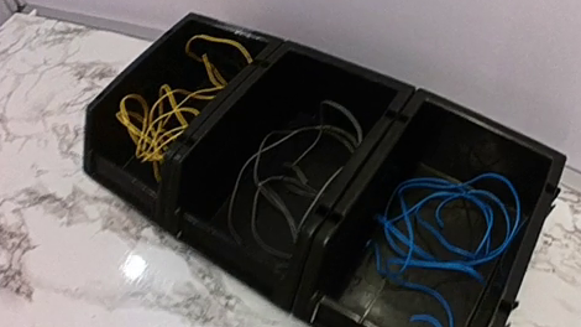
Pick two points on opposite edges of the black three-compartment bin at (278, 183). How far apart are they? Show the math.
Actual size ≈ 18.0 cm
Edges: (256, 288), (376, 73)
Size in the image = √((376 - 256)² + (288 - 73)²) = 246 px
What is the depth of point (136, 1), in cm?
46.1
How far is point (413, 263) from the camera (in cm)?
31.6
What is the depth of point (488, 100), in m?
0.36
